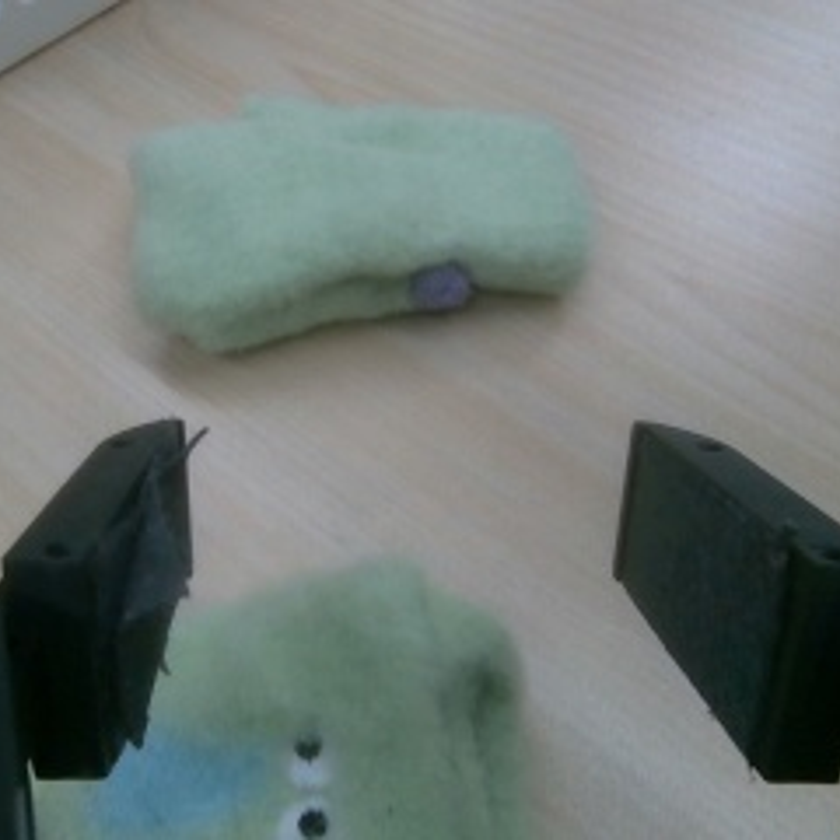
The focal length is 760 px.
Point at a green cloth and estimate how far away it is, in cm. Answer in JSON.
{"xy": [306, 201], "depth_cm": 17.6}
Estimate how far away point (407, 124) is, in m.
0.20
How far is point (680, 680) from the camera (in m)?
0.14
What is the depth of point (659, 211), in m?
0.21
